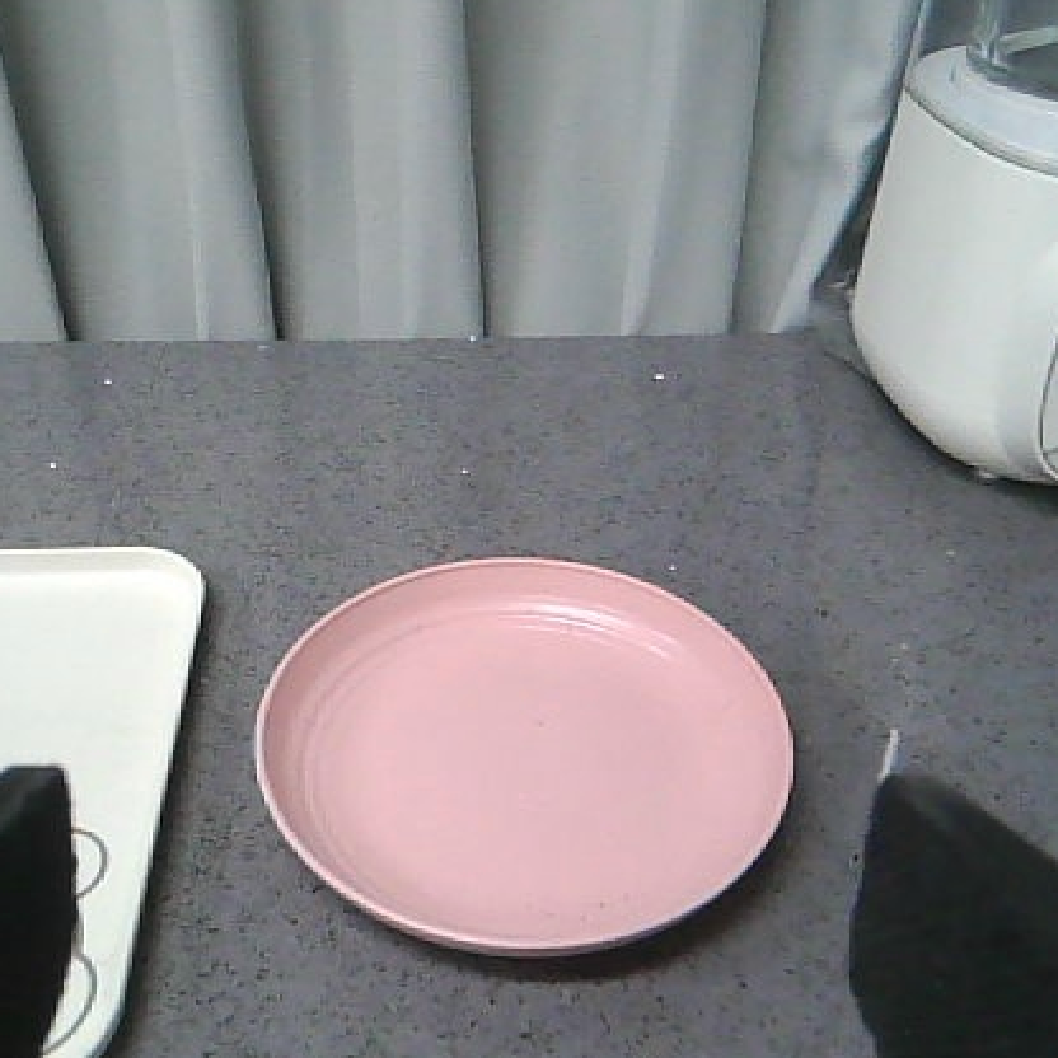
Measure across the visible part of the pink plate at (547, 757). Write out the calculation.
True span ≈ 19.5 cm
Opposite edges: (258, 757), (792, 757)
Apparent span = 792 − 258 = 534 px
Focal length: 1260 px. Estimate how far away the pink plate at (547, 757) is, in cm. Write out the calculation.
Depth = focal length × true span / apparent span = 1260 × 19.5 / 534 = 46.0 cm
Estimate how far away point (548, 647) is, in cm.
53.6
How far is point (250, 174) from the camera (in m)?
0.724
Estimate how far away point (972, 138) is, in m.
0.583
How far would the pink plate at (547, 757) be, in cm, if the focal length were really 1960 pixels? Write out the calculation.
Depth = focal length × true span / apparent span = 1960 × 19.5 / 534 = 71.6 cm
